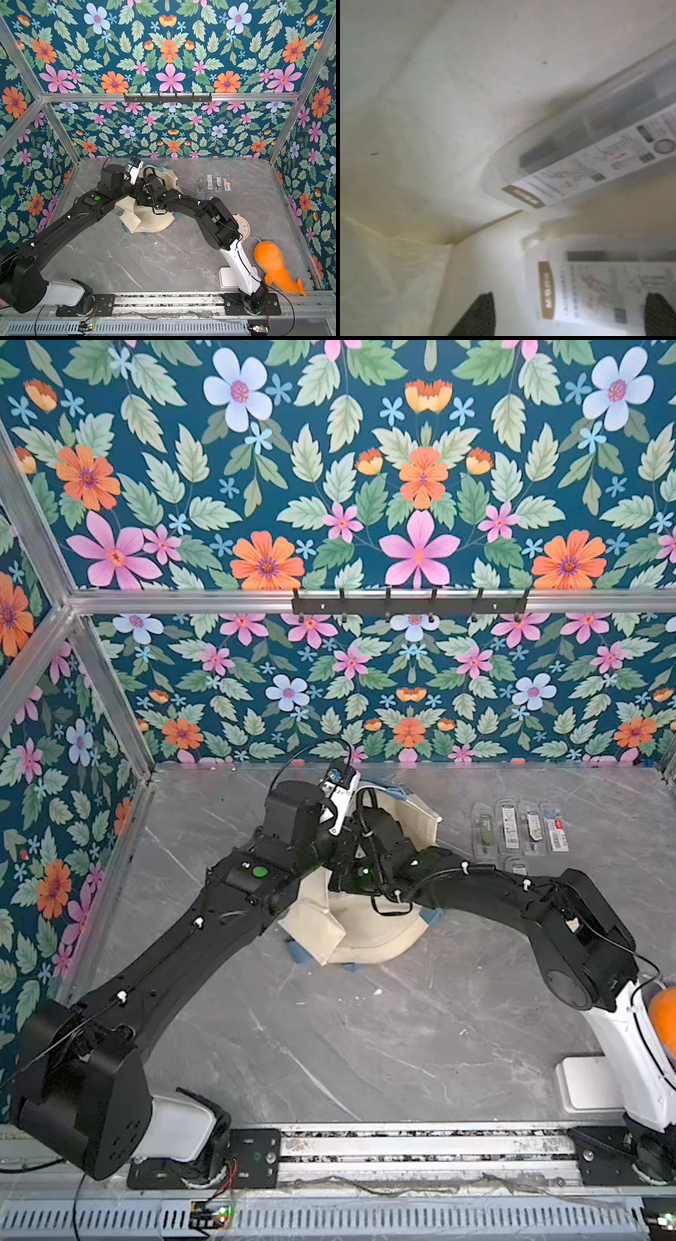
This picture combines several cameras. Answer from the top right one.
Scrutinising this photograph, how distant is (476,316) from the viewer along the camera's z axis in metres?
0.085

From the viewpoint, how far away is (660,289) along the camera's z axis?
11.0 centimetres

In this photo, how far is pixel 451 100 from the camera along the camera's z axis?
0.107m

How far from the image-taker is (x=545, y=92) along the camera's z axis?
101mm

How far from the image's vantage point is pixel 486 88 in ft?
0.331

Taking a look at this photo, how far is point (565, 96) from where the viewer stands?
10.2 centimetres

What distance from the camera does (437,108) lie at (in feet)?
0.364

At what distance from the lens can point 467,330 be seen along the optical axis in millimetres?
80

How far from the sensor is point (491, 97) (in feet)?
0.345
